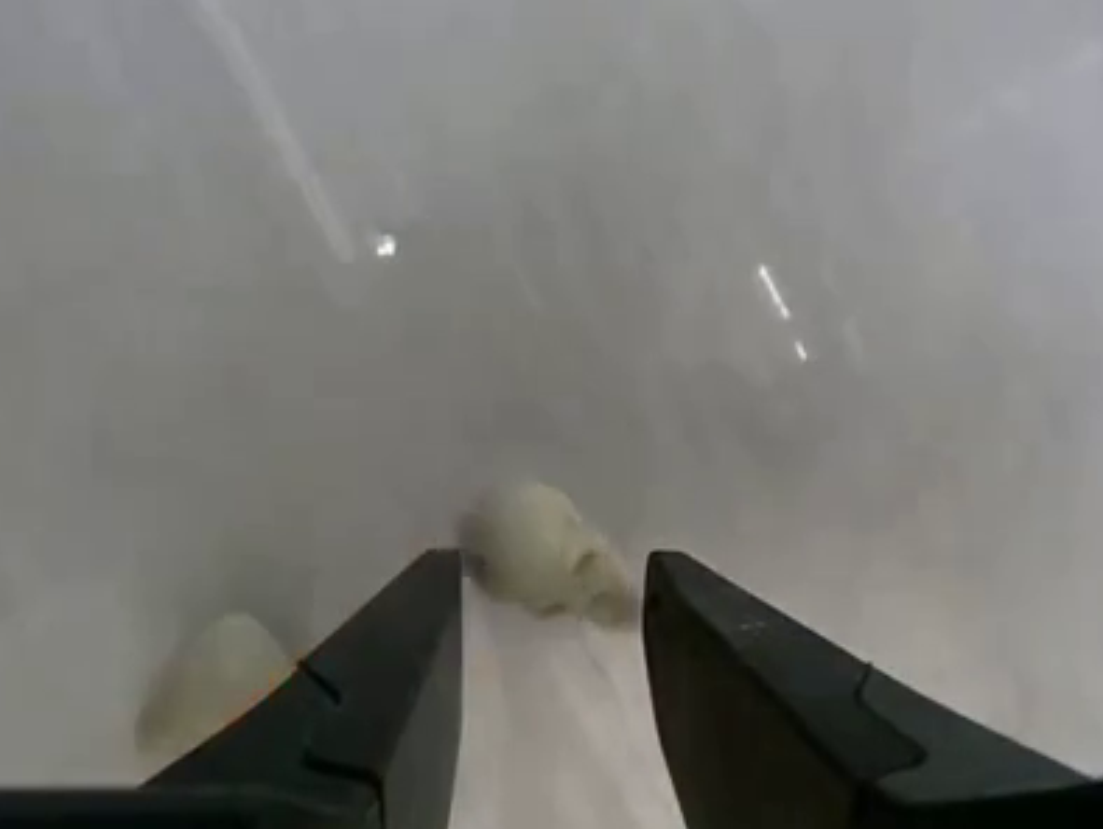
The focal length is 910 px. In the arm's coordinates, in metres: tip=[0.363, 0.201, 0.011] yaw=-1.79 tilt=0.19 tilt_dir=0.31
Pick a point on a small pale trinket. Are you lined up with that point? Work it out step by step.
Small pale trinket: pixel (536, 544)
Going straight down, the gripper lands at: (573, 568)
Gap right in the picture ≈ -0.005 m
Gap up in the picture ≈ 0.004 m
Picture right, in the arm's axes = (cos(yaw), sin(yaw)) = (cos(-1.79), sin(-1.79)) = (-0.217, -0.976)
Picture up, in the arm's axes = (-sin(yaw), cos(yaw)) = (0.976, -0.217)
Move = gap right × picture right + gap up × picture up = -0.005 × (-0.217, -0.976) + 0.004 × (0.976, -0.217) = (0.005, 0.004) m
Target = tip + move = (0.363, 0.201) + (0.005, 0.004) = (0.368, 0.205) m
Length of the move = √(0.005² + 0.004²) = 0.006 m
Lined up (within 0.02 m)? 0.006 < 0.02, so yes
